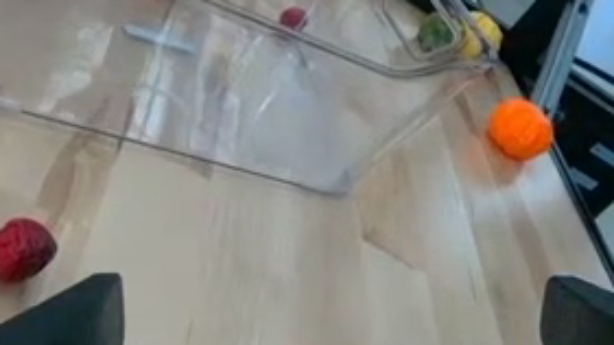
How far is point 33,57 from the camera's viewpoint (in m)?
0.250

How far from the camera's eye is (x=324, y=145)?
319 mm

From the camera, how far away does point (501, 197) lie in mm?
406

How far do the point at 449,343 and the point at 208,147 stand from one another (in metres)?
0.127

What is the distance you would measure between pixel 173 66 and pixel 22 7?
2.30 inches

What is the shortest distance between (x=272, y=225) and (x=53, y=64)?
0.332 feet

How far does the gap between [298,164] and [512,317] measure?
12.4 cm

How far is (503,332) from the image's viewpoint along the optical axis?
321mm

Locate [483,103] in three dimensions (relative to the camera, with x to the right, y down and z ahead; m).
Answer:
(0.118, -0.046, 0.482)

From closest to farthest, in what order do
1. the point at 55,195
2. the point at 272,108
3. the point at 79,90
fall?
the point at 55,195, the point at 79,90, the point at 272,108

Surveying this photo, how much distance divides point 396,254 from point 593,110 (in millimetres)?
547

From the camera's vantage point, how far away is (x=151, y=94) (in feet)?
0.906

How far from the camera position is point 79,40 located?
0.253m

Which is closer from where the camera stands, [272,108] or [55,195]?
[55,195]

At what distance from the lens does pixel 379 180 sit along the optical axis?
0.341 meters

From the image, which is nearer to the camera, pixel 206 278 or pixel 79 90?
pixel 206 278

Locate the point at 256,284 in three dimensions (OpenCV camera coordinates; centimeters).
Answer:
(-1.8, 4.0, 25.0)

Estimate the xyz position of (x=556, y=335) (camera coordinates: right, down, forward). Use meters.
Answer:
(0.036, 0.024, 0.105)

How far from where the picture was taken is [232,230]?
0.260 meters

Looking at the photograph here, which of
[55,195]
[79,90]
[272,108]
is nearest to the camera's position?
[55,195]

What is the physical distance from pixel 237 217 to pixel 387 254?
7.6cm

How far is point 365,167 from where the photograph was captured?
1.102ft
